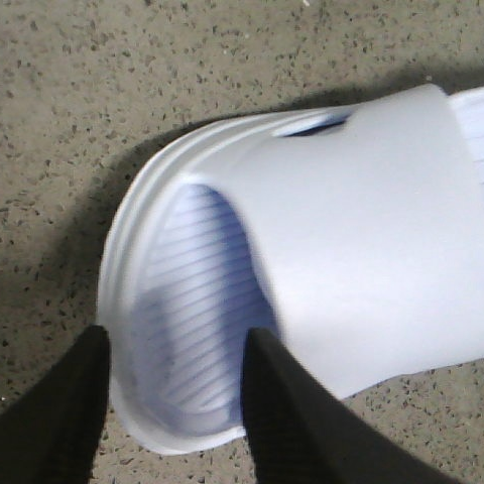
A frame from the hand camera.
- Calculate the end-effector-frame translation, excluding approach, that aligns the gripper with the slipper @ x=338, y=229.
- Right 46 millimetres and up 20 millimetres.
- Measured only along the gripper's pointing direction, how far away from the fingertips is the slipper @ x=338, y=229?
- 35 millimetres.
